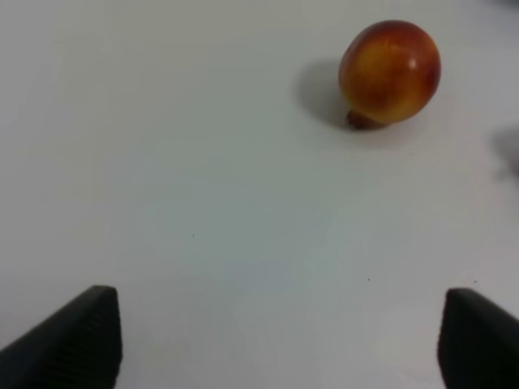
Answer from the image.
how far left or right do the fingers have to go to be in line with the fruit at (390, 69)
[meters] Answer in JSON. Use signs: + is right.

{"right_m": 0.090}

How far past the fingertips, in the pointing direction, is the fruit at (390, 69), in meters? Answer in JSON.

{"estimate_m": 0.264}

